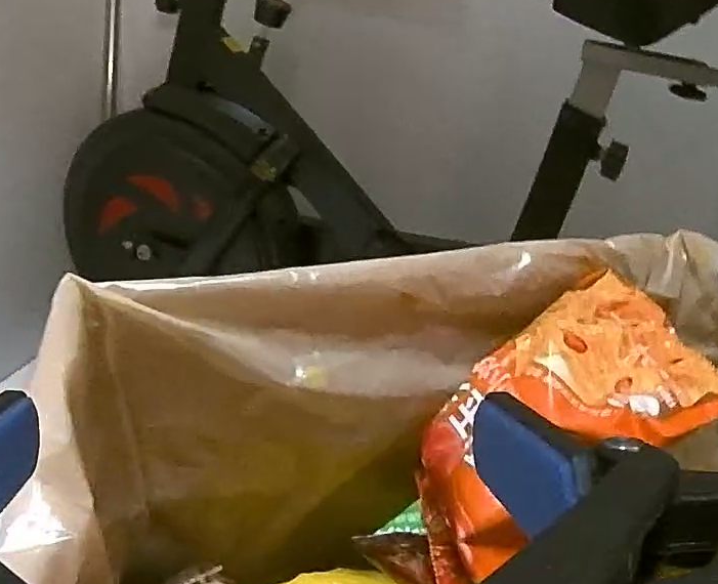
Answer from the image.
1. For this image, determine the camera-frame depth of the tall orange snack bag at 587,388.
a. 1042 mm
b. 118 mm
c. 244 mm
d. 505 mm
c.
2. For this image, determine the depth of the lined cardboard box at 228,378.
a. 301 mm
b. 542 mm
a.
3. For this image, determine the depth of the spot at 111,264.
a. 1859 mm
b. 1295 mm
b.
